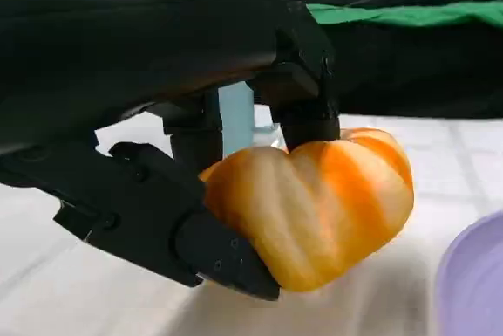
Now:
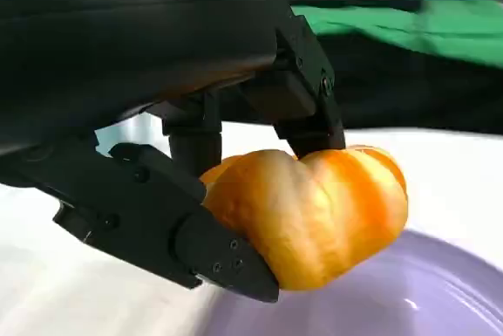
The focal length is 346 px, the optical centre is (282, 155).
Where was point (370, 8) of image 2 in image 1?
[482, 1]
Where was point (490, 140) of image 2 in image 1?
out of view
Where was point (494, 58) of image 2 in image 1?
out of view
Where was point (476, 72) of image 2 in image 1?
out of view
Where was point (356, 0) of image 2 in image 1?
out of view
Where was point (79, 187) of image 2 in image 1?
on the gripper
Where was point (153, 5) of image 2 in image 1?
on the gripper
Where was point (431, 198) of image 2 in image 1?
out of view
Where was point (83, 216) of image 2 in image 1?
on the gripper
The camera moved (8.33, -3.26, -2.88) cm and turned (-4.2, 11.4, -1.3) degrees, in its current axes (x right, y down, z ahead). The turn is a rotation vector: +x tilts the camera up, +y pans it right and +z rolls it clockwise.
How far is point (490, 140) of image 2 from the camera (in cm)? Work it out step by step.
In image 1: out of view, so can't triangulate
Depth ≈ 45.6 cm
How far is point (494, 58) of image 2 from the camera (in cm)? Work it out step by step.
In image 1: out of view, so can't triangulate
Depth ≈ 56.6 cm
